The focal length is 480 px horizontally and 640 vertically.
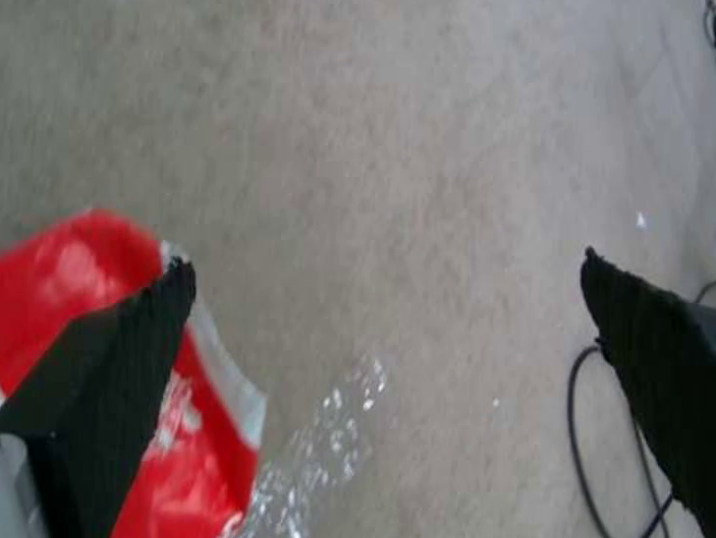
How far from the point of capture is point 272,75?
37.3 cm

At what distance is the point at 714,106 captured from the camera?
1326 millimetres

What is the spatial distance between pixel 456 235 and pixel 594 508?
29.1 cm

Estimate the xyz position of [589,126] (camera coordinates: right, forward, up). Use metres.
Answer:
(0.361, 0.746, 0.167)

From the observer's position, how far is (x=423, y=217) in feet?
1.49

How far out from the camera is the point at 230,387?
0.26m

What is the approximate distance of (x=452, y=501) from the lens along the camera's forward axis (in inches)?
15.93

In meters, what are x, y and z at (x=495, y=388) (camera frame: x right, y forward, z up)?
(0.136, 0.471, -0.088)

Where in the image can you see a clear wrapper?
(302,481)

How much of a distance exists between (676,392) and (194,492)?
23.2cm

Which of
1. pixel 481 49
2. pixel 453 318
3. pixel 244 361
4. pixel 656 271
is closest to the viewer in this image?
pixel 244 361

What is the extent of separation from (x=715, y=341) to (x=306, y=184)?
314 mm

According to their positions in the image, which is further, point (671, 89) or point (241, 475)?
point (671, 89)

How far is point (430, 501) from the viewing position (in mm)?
389

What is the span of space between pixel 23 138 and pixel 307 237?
18.3 cm

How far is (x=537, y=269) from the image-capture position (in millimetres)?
565

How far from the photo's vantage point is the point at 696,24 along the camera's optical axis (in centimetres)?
137.4

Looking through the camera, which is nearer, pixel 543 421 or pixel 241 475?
pixel 241 475
